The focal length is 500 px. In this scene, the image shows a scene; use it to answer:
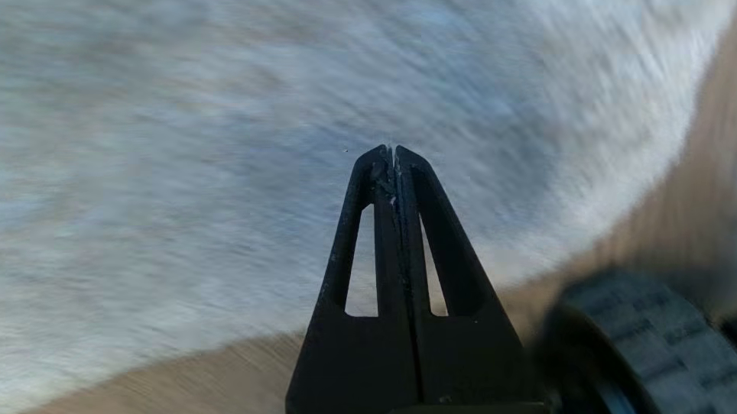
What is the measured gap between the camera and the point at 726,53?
0.657 feet

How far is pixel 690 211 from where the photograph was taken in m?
0.284

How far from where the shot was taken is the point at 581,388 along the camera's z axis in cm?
29.2

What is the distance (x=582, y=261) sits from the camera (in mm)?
287

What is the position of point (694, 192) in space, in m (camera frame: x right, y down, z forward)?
(0.174, -0.008, 0.269)

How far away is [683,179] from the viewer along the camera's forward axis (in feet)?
0.839

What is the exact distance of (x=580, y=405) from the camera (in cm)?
29.5

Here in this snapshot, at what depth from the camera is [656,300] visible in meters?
0.268

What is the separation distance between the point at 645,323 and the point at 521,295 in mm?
63

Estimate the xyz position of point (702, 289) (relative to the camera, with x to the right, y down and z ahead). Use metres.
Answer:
(0.247, 0.060, 0.375)

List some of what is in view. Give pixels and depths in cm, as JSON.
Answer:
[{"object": "wheel", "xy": [669, 365], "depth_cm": 24.9}]

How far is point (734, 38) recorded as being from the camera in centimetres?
19.5

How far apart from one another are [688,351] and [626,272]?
5.4 cm
